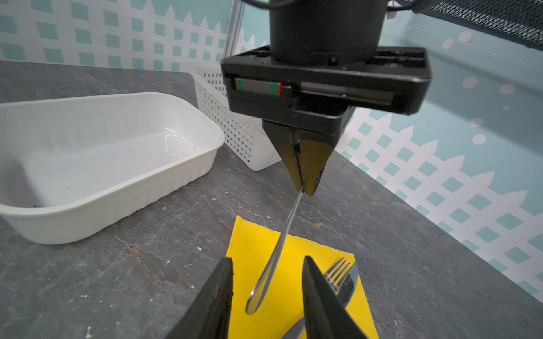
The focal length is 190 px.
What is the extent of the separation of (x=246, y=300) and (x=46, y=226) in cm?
18.9

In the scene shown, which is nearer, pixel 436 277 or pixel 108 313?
pixel 108 313

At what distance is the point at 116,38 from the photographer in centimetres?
51.6

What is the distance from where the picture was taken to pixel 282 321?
0.666 ft

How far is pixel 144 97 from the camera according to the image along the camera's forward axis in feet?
1.028

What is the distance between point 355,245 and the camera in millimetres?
328

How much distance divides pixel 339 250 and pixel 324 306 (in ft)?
0.909

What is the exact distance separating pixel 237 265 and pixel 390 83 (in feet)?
0.750

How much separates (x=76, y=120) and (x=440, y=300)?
0.597 metres

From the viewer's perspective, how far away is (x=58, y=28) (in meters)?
0.432

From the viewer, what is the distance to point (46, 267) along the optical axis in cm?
17.0

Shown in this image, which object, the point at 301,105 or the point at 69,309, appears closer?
the point at 301,105

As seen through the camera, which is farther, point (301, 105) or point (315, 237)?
point (315, 237)

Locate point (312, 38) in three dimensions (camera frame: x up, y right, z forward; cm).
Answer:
(5.0, 1.9, 8.1)

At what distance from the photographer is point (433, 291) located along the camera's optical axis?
314mm

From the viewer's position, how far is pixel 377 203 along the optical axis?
0.454m

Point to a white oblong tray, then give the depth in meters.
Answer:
[117, 211], 0.200 meters

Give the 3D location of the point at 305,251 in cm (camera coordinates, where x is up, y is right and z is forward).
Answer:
(-12.2, 5.6, 27.9)

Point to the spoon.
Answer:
(281, 243)
